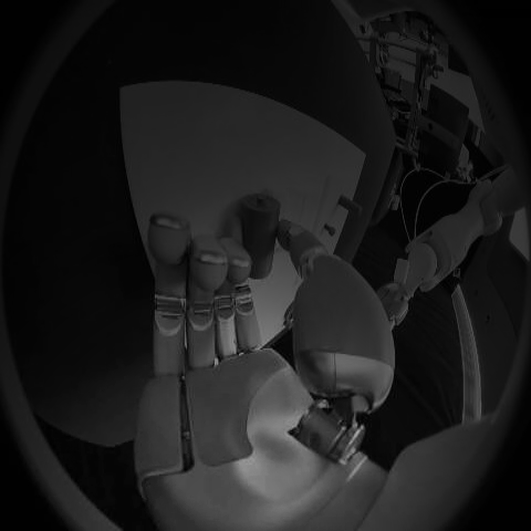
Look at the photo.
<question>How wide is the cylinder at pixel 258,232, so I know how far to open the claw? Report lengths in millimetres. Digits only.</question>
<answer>28</answer>
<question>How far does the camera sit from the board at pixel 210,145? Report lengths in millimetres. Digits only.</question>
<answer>85</answer>
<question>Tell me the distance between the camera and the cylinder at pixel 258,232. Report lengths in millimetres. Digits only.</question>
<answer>115</answer>
